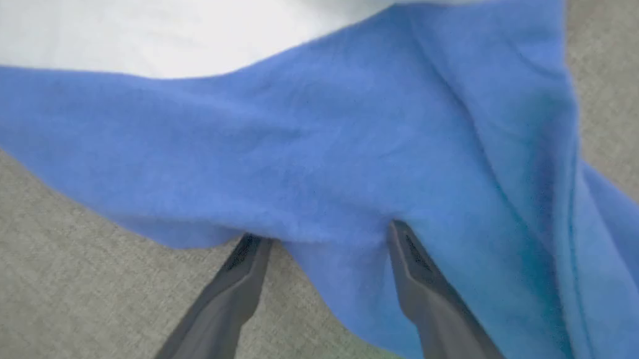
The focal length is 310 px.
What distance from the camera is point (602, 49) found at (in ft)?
0.325

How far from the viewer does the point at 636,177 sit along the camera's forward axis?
94 millimetres

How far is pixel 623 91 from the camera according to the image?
0.098 m

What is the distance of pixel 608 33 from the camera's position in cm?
9.9

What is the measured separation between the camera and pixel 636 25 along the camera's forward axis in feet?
0.325
